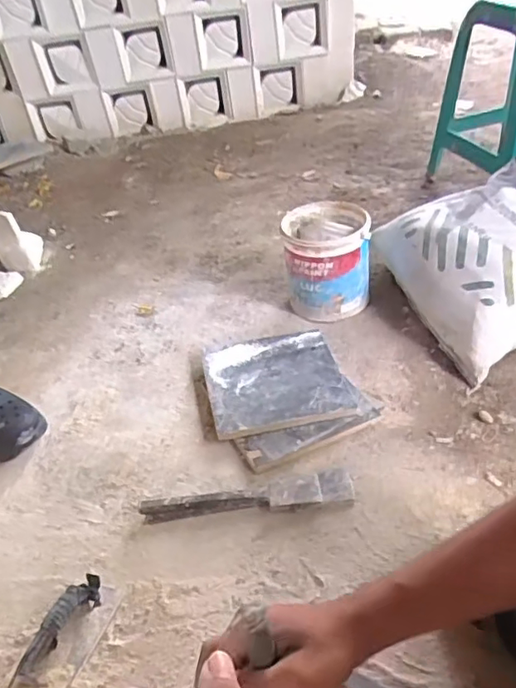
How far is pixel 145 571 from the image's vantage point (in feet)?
2.65

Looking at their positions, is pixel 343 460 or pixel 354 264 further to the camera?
pixel 354 264

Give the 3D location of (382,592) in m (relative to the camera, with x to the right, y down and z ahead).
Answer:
(0.090, 0.180, 0.401)

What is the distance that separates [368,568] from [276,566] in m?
0.13

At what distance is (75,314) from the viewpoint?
1285 millimetres

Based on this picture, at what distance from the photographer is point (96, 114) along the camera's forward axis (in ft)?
6.90

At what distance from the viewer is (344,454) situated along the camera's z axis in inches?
36.77

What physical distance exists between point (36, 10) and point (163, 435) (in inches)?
60.71

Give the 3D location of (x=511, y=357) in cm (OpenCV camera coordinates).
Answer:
(48.0, 2.7, 107.0)

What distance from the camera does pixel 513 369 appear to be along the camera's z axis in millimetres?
1053

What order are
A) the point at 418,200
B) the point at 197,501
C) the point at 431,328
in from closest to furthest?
the point at 197,501 → the point at 431,328 → the point at 418,200

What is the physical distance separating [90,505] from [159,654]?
0.27 meters

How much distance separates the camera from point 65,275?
141.7 cm

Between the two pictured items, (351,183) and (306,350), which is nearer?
(306,350)

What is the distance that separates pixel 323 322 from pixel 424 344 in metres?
0.21

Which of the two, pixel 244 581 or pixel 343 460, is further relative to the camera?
pixel 343 460

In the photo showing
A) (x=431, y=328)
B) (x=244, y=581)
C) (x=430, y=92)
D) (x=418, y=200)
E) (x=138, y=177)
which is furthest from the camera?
(x=430, y=92)

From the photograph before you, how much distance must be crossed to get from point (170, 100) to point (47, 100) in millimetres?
413

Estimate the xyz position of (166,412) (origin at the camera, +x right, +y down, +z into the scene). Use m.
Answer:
(-0.164, 0.126, 1.033)

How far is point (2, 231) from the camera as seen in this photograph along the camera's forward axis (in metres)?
1.41

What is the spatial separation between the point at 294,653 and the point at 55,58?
2.06 m

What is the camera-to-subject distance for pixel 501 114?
166.3 centimetres

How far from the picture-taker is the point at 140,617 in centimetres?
75.4
